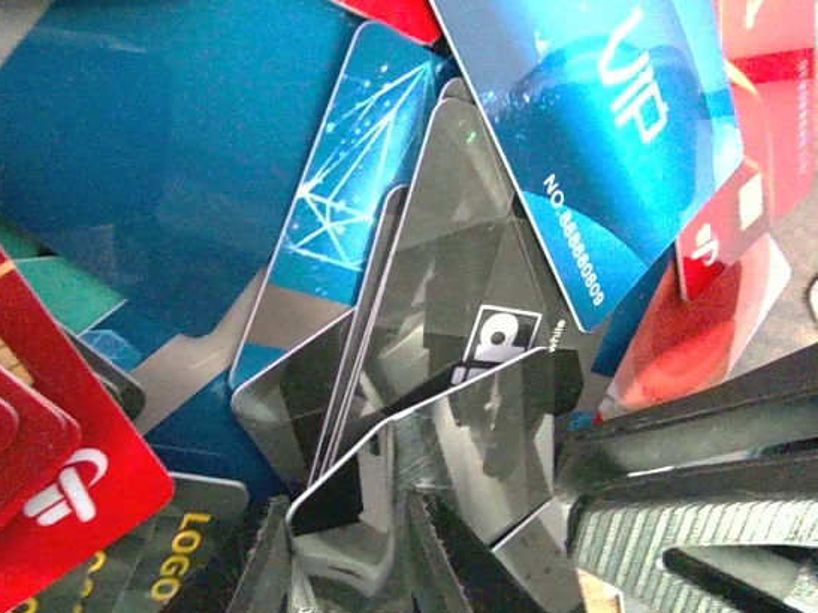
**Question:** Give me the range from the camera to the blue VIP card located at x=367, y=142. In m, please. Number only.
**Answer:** 0.079

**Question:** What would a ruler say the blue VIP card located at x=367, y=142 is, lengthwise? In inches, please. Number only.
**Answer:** 1.5

